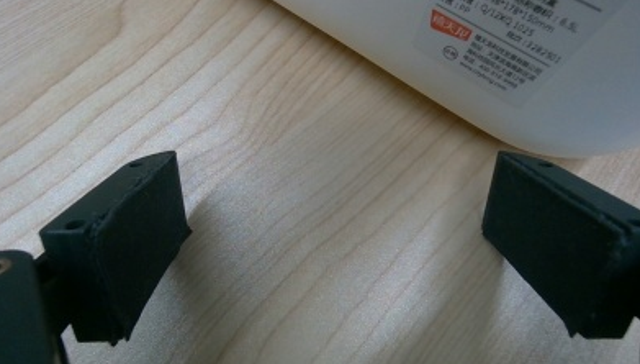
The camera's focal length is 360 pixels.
Can you estimate how far the surface at 143,151 is from the surface at 360,48?
[A] 0.30 m
[B] 0.07 m
[C] 0.15 m
[D] 0.04 m
=> B
Check whether the distance from the camera to the surface at 43,133 exceeds 0.06 m.
[A] Yes
[B] No
=> A
What depth would a depth sensor at the camera report for the surface at 274,38?
[A] 0.12 m
[B] 0.07 m
=> A
distance the surface at 588,199 and the surface at 107,186
[A] 0.09 m
[B] 0.14 m
=> A
How far back from the lens is the surface at 511,197?
[A] 0.06 m
[B] 0.08 m
=> B
Of the surface at 588,199 and the surface at 360,48, which is a longer way from the camera?
[A] the surface at 588,199
[B] the surface at 360,48
=> B
